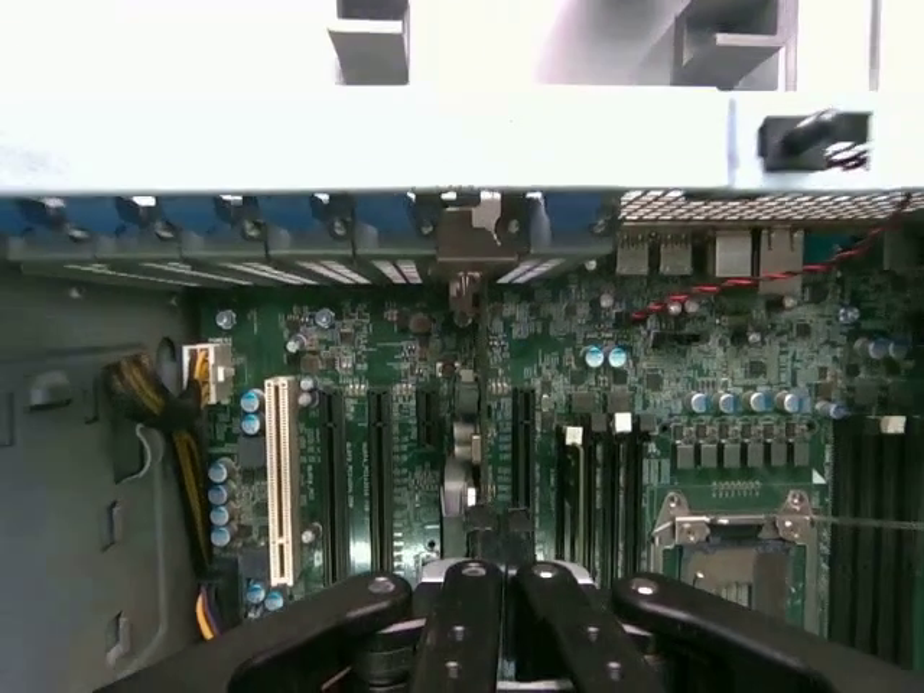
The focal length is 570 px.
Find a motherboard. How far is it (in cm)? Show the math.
Pixel: (674, 432)
Edges: (210, 452), (911, 464)
Apparent span = √((911 − 210)² + (464 − 452)²) = 701 px
Actual span ≈ 30.8 cm
Distance from the camera = focal length × actual span ÷ apparent span = 570 × 30.8 ÷ 701 = 25.0 cm
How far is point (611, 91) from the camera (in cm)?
9.4
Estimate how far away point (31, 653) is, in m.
0.15
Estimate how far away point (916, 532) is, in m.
0.26
